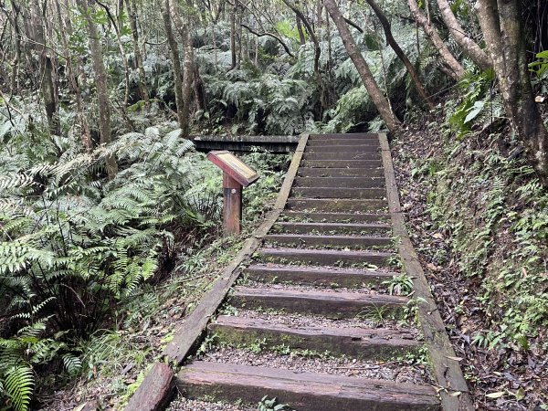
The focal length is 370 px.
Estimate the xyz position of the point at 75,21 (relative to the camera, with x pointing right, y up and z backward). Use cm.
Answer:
(-597, 553, -1125)

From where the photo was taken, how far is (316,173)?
22.6 ft

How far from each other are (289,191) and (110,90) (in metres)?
7.97

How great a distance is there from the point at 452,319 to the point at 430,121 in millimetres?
5756

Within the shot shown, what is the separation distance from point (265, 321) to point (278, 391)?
778mm

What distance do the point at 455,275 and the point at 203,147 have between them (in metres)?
7.78

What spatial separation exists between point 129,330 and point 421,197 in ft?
14.1

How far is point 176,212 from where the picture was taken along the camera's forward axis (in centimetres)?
561

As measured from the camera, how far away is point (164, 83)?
13.1 m

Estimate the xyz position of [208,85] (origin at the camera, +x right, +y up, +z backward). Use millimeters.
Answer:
(-2115, 3889, -12125)

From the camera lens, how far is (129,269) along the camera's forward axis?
4.10 m

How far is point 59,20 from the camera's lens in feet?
25.9

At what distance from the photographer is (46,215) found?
445 cm

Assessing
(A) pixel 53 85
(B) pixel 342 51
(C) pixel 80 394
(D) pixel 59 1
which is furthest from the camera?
(B) pixel 342 51

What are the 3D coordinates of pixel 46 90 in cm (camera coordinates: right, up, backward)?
(-453, 228, -745)

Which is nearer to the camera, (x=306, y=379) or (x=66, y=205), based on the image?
(x=306, y=379)

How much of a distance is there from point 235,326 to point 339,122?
7.88 m

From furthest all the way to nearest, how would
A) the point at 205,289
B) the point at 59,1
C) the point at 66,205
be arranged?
the point at 59,1, the point at 66,205, the point at 205,289

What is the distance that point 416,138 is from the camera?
7750mm

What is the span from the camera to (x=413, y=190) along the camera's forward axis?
232 inches

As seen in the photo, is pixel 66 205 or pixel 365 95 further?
pixel 365 95

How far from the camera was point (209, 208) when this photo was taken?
594 centimetres
